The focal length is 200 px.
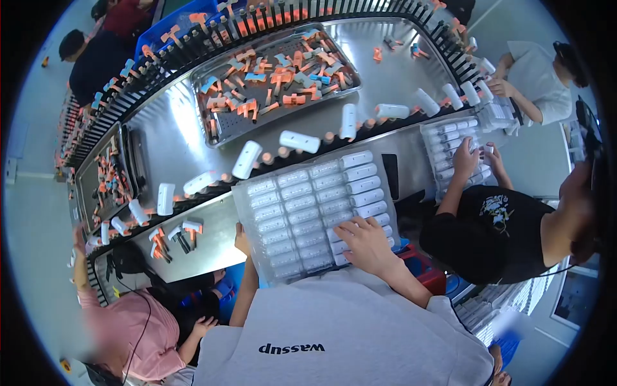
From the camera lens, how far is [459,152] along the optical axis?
44.2 centimetres

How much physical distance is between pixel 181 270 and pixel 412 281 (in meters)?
0.794

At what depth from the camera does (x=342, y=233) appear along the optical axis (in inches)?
17.03

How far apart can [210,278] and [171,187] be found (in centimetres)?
97.0

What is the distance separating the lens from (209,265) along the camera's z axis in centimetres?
64.2

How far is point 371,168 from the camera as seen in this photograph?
0.457m

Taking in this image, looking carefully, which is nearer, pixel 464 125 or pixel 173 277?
pixel 464 125

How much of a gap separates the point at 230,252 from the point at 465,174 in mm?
802

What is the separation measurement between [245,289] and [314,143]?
1.347 ft

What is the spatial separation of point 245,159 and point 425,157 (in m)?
0.628

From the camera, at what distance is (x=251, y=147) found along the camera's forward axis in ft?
1.232

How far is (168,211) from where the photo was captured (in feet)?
1.273

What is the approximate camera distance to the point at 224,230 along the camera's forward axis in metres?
0.643

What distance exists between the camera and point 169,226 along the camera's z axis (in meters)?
0.623

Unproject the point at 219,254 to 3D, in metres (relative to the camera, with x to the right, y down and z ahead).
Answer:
(-0.314, 0.213, 0.642)

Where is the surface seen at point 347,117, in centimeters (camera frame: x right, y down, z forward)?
(8.4, -15.9, 37.9)

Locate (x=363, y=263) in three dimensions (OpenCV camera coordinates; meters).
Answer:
(0.113, 0.136, 0.365)

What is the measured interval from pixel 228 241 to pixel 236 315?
11.51 inches

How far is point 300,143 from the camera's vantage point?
37.7 cm
